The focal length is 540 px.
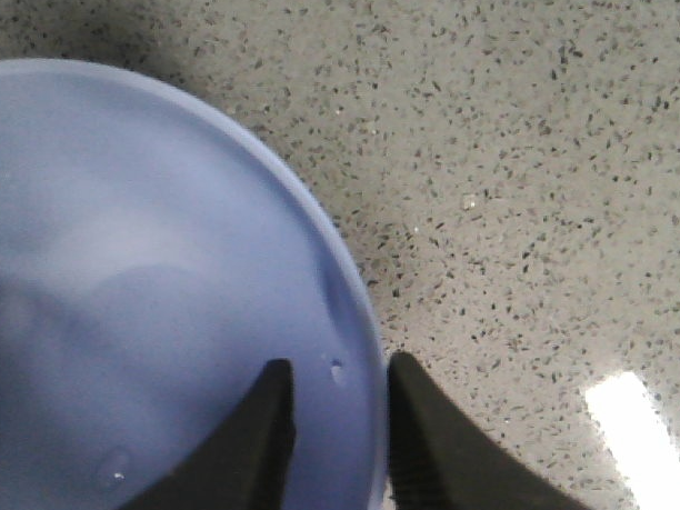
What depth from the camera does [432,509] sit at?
75 mm

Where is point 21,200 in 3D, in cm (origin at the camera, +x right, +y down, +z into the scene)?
(-9.0, -1.5, 15.5)

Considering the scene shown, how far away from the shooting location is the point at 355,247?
0.185m

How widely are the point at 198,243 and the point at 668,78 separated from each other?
6.33 inches

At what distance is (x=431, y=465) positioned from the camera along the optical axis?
0.076 metres

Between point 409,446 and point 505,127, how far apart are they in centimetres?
12.4

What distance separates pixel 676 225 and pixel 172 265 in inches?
6.45

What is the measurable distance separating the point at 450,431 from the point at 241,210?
0.090m

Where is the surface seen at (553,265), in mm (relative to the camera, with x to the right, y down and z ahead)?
(71, 3, 180)

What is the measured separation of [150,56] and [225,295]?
0.286 ft

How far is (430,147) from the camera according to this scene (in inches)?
7.19

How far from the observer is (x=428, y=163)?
7.19 inches

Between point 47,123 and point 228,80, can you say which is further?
point 228,80

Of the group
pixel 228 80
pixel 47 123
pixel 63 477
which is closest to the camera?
pixel 47 123

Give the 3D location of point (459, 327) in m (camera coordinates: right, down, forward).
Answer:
(0.040, 0.024, 0.182)

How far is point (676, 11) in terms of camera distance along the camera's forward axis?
177mm

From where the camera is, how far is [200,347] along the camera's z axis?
0.178 metres

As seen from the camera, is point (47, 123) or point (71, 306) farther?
point (71, 306)

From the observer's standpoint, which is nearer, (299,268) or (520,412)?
(299,268)

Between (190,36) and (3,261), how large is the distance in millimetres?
95

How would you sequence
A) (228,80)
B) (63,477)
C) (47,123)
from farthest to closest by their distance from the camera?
(228,80) → (63,477) → (47,123)

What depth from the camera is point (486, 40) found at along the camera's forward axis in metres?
0.181

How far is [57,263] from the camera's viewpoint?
0.174 meters
